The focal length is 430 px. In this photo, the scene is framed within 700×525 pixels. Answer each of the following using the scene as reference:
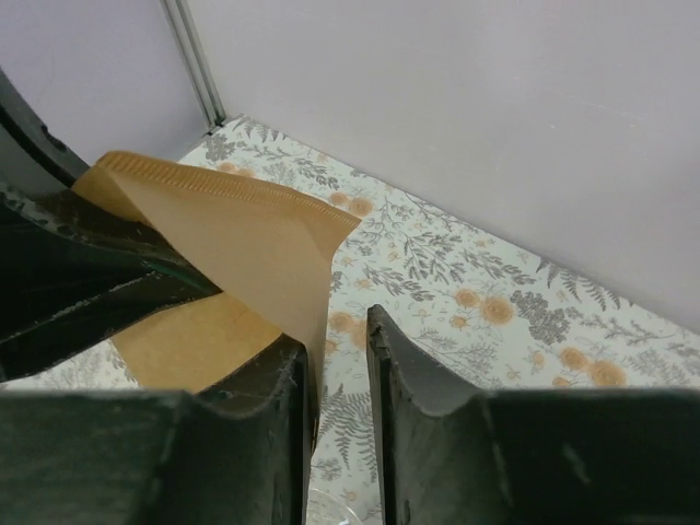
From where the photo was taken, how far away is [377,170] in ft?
2.307

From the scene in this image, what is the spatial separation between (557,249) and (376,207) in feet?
0.883

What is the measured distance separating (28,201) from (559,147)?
513 millimetres

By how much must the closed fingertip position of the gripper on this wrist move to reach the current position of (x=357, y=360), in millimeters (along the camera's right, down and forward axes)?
(13, 103, 388)

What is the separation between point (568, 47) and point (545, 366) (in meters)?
0.353

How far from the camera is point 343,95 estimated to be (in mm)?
631

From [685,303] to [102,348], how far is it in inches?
29.45

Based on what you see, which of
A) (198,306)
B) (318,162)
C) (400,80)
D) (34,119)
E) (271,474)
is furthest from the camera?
(318,162)

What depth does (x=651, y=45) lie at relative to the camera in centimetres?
36.8

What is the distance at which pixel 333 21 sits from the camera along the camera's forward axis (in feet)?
1.804

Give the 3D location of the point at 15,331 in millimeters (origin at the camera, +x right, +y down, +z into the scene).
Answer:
(-99, 20, 126)

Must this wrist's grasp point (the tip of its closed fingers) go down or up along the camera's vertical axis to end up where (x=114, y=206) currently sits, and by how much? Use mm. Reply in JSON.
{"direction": "up", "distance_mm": 35}

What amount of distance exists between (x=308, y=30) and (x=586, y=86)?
14.29 inches

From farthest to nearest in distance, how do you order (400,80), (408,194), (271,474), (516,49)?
(408,194) > (400,80) > (516,49) > (271,474)

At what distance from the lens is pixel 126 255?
0.428 feet

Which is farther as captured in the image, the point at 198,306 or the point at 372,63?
the point at 372,63

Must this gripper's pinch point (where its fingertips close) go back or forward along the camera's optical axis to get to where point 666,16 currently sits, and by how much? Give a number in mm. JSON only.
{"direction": "forward", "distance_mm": 201}

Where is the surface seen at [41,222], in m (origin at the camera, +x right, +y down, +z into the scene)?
(-0.073, -0.010, 0.101)

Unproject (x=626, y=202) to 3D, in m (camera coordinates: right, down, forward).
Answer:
(0.316, -0.069, 0.482)

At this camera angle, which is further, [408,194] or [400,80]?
[408,194]

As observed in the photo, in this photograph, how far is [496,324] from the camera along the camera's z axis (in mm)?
554

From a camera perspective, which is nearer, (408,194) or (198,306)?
(198,306)

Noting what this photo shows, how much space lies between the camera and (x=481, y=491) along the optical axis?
0.143 ft

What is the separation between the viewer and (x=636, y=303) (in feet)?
1.850

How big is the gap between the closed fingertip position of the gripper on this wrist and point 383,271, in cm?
46.3

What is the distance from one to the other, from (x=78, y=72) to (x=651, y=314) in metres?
0.866

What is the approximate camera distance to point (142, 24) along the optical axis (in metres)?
0.669
